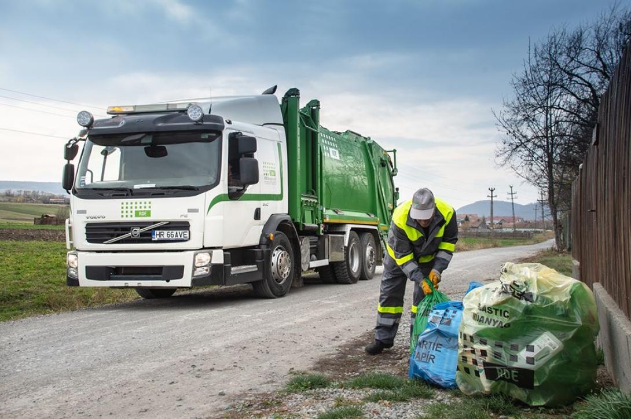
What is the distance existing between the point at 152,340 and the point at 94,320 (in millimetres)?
1850

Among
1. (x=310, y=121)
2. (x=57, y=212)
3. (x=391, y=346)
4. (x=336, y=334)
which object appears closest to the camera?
(x=391, y=346)

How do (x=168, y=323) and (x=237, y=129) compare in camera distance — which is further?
(x=237, y=129)

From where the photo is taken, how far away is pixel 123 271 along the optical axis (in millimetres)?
8930

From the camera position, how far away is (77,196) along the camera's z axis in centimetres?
905

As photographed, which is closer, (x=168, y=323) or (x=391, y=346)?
(x=391, y=346)

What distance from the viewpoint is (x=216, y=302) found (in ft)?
32.9

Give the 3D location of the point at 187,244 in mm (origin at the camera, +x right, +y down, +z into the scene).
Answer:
(-1769, 483, 8648)

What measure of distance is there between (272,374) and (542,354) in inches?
88.4

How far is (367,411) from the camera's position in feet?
13.0

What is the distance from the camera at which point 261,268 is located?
980 cm

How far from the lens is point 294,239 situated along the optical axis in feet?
36.1

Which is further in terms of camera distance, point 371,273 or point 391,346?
point 371,273

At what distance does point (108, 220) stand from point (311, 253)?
4.24 meters

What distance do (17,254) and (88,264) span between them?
13044 mm

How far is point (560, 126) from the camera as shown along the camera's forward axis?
2195 centimetres

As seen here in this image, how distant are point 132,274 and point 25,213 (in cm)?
6090

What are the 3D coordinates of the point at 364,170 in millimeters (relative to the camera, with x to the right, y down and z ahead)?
(1157, -924, 14828)

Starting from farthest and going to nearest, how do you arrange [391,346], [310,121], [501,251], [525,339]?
[501,251] > [310,121] > [391,346] > [525,339]

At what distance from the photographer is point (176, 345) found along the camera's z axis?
21.0ft

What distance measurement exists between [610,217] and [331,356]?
8.86 feet

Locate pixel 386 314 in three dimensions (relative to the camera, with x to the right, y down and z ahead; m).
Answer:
(0.67, 0.98, 5.85)

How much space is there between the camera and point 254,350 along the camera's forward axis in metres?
6.10
